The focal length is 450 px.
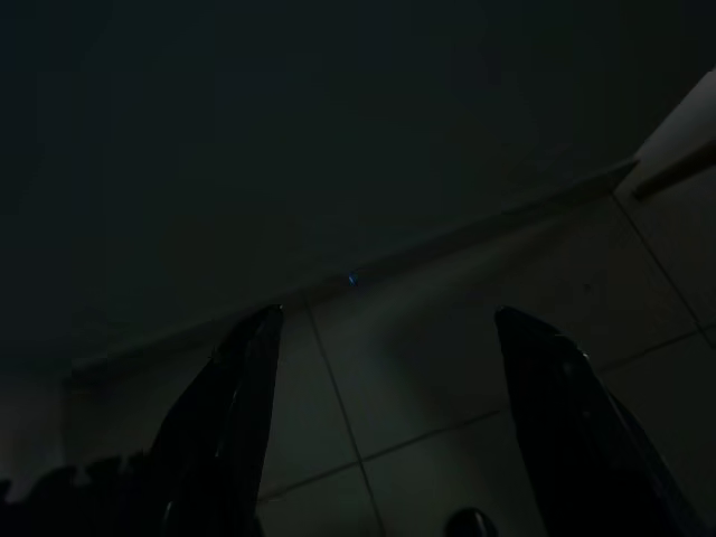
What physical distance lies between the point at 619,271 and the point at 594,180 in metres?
0.17

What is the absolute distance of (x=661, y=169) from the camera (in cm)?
80.2

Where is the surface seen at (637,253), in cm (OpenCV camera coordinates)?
(50.2, -3.6, 80.4)

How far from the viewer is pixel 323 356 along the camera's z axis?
30.07 inches

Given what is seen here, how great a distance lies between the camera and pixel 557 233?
826 mm

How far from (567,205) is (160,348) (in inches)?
30.98

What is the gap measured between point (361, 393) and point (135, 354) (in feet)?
1.34

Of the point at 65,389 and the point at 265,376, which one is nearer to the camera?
the point at 265,376

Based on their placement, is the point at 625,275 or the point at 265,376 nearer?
the point at 265,376

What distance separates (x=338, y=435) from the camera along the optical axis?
0.71 m

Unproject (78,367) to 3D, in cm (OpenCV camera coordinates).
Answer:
(-48.3, 16.2, 76.4)

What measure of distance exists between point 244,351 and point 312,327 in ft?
2.33

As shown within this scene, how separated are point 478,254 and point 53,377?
2.509 ft

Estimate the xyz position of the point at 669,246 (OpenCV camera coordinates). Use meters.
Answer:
(0.561, -0.048, 0.803)

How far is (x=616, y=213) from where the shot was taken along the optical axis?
83.1 centimetres

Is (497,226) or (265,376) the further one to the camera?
(497,226)

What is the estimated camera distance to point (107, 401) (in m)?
0.80

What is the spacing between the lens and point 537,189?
2.405 feet

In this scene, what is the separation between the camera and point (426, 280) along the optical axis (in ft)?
2.66

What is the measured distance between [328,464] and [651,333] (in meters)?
0.58

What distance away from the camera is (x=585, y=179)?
2.516ft
